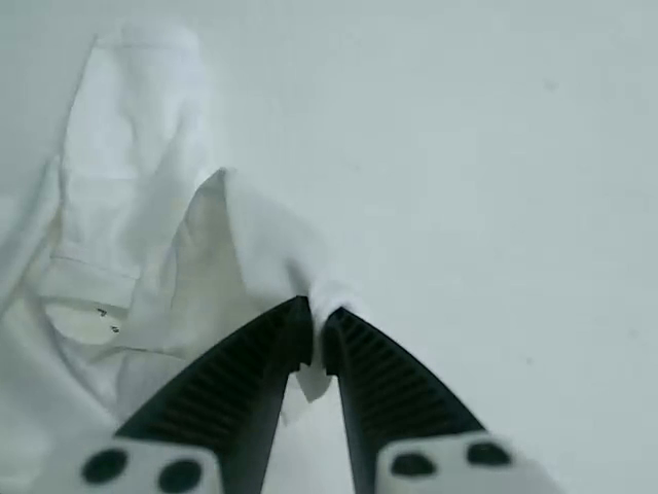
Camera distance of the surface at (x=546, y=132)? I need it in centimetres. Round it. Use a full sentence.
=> The distance between the lens and the surface at (x=546, y=132) is 30 cm.
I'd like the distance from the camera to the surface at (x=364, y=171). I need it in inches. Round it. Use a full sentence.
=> The surface at (x=364, y=171) sits 11 in from the camera.
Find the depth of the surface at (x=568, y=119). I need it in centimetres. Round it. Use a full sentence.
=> The surface at (x=568, y=119) appears at a camera distance of 31 cm.
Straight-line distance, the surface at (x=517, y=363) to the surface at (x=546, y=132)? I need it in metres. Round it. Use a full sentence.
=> The actual distance between the surface at (x=517, y=363) and the surface at (x=546, y=132) is close to 0.15 m.
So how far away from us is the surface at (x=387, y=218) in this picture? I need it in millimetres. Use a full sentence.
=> From the viewpoint of this photo, the surface at (x=387, y=218) is 284 mm away.
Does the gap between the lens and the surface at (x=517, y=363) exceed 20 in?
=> no
